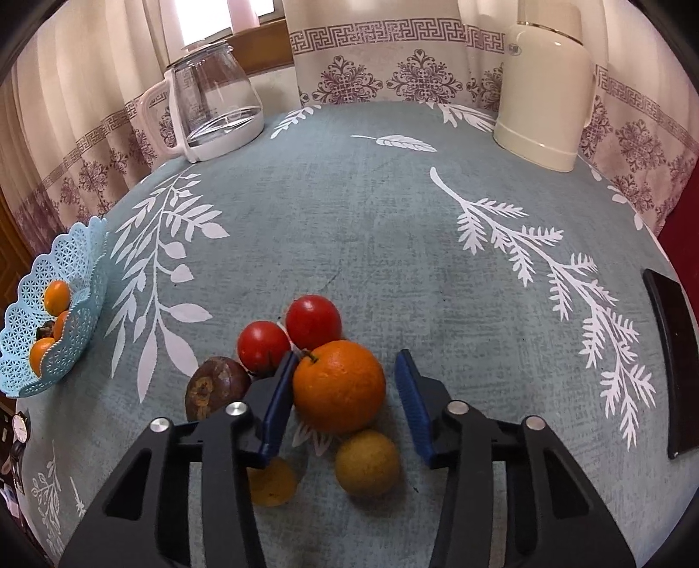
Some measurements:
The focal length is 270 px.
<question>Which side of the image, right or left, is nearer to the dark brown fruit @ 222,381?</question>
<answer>left</answer>
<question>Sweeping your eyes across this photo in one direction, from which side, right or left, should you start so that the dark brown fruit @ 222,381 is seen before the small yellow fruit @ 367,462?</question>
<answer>left</answer>
